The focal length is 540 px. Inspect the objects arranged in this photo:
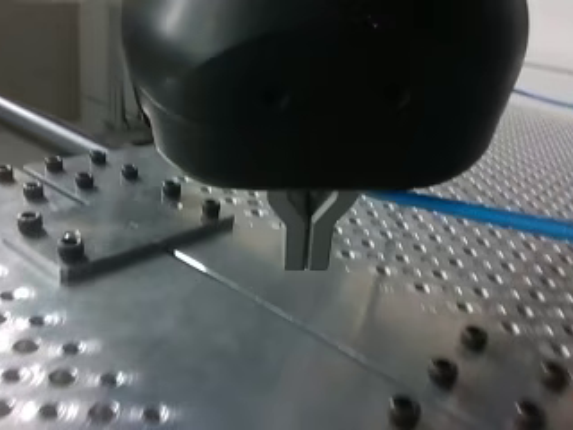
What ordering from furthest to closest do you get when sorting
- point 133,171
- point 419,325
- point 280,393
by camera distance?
point 133,171 > point 419,325 > point 280,393

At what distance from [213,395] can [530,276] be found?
186 mm

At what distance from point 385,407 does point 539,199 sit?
28.3 centimetres

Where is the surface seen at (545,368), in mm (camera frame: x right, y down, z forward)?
(94, 56, 200)

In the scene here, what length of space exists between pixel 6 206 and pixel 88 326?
0.109 meters

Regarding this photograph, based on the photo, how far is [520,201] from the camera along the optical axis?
39.1 centimetres

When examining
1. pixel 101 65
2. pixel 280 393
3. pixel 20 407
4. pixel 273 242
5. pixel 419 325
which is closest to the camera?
pixel 20 407

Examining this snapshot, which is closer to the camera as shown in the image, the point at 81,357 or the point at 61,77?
the point at 81,357

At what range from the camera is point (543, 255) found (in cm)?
30.7

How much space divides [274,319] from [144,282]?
5.5cm

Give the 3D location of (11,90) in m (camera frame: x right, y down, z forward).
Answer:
(-1.217, -0.551, 2.394)

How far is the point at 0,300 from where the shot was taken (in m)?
0.191

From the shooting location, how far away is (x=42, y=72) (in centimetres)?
248.0

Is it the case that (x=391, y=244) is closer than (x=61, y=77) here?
Yes

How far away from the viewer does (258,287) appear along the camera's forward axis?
0.226 metres

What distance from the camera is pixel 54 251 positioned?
21.8cm

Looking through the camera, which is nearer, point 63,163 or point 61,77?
point 63,163

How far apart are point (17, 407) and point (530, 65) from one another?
1.283 m

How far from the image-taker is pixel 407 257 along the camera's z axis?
0.277 metres

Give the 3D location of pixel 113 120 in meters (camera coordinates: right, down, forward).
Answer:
(-0.667, -0.363, 2.091)

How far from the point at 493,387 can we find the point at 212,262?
12.2cm

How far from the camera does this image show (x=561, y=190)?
1.408ft

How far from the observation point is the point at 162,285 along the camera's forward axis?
215 millimetres
